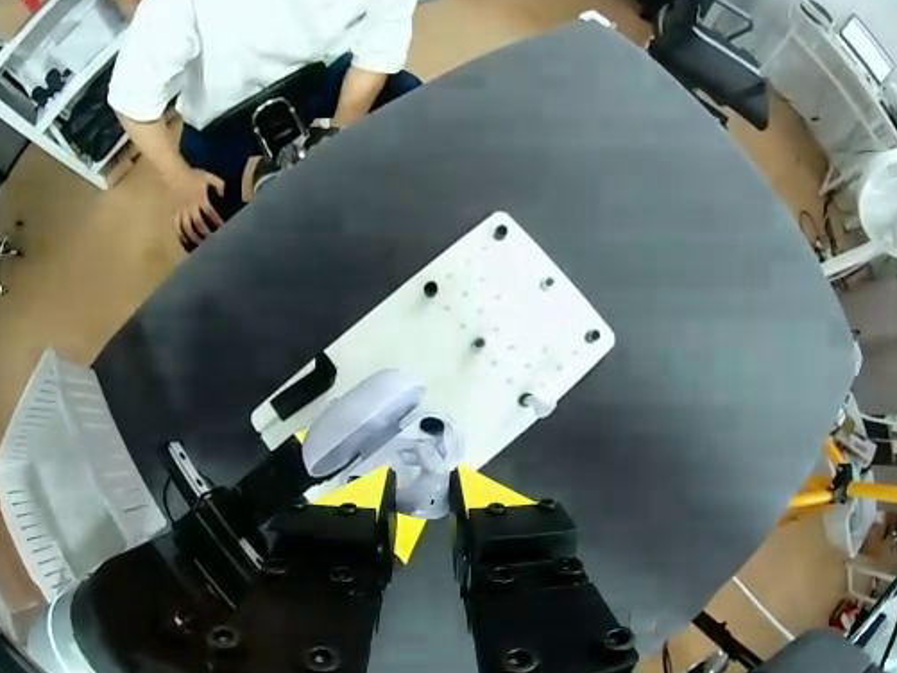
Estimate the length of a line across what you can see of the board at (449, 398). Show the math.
Physical size ~ 15.8 cm
Edges: (375, 308), (495, 453)
Size in the image = sqrt((495 - 375)**2 + (453 - 308)**2) = 188 px
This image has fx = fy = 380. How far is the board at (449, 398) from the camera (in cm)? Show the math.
Distance = focal length * physical size / size in the image = 380 * 15.8 / 188 = 31.9 cm
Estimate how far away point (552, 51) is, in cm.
37.2
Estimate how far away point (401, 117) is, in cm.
35.8
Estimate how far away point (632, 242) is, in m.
0.330
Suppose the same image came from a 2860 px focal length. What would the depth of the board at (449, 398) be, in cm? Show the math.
Distance = focal length * physical size / size in the image = 2860 * 15.8 / 188 = 240.4 cm
